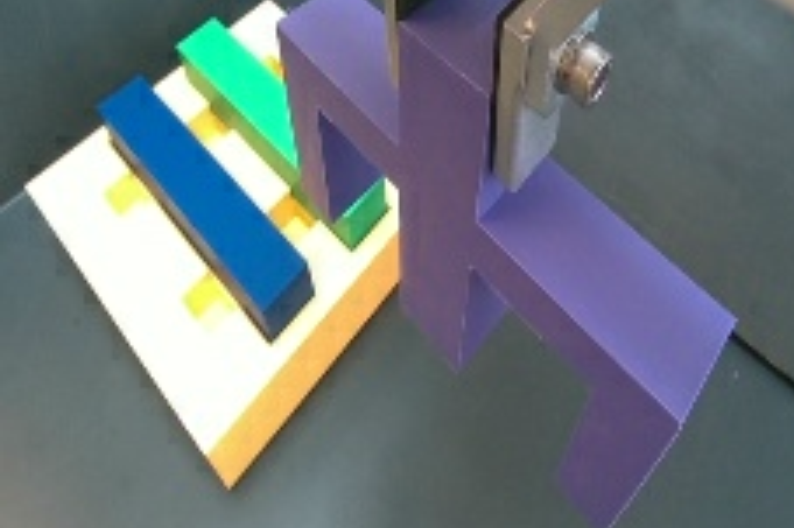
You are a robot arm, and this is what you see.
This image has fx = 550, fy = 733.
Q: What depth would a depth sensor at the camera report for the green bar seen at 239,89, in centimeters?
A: The depth of the green bar seen at 239,89 is 41.5 cm.
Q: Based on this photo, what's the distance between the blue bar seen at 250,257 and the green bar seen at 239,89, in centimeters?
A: Going straight from the blue bar seen at 250,257 to the green bar seen at 239,89 covers 12.1 cm.
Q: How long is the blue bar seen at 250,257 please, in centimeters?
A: The physical length of the blue bar seen at 250,257 comes to roughly 19.7 cm.
